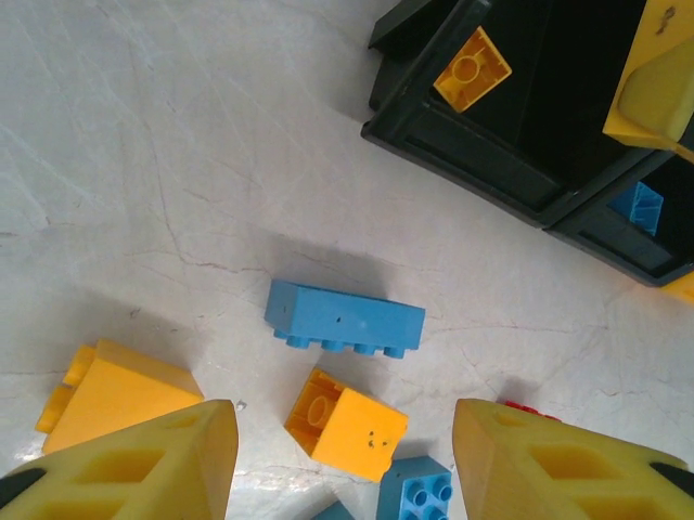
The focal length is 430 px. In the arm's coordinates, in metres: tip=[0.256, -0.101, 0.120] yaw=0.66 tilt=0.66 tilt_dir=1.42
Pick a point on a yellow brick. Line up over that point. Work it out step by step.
Yellow brick: at (345, 430)
Where the gripper would land: (223, 340)
Error right in the image ~ 0.042 m
Error up in the image ~ -0.036 m
Image right, in the arm's axes = (cos(yaw), sin(yaw)) = (cos(0.66), sin(0.66)) = (0.790, 0.613)
Image up, in the arm's axes = (-sin(yaw), cos(yaw)) = (-0.613, 0.790)
Move = error right * image right + error up * image up = 0.042 * (0.790, 0.613) + (-0.036) * (-0.613, 0.790) = (0.055, -0.003) m
Target = tip + move = (0.256, -0.101) + (0.055, -0.003) = (0.311, -0.104) m
Distance to move = sqrt(0.055**2 + (-0.003)**2) = 0.055 m
Lined up before moving (within 0.02 m)? 0.055 >= 0.02, so no
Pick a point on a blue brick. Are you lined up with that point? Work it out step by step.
Blue brick: at (307, 314)
Where the gripper would land: (223, 340)
Error right in the image ~ 0.024 m
Error up in the image ~ 0.013 m
Image right, in the arm's axes = (cos(yaw), sin(yaw)) = (cos(0.66), sin(0.66)) = (0.790, 0.613)
Image up, in the arm's axes = (-sin(yaw), cos(yaw)) = (-0.613, 0.790)
Move = error right * image right + error up * image up = 0.024 * (0.790, 0.613) + 0.013 * (-0.613, 0.790) = (0.011, 0.025) m
Target = tip + move = (0.256, -0.101) + (0.011, 0.025) = (0.267, -0.076) m
Distance to move = sqrt(0.011**2 + 0.025**2) = 0.027 m
Lined up (within 0.02 m)? 0.027 >= 0.02, so no
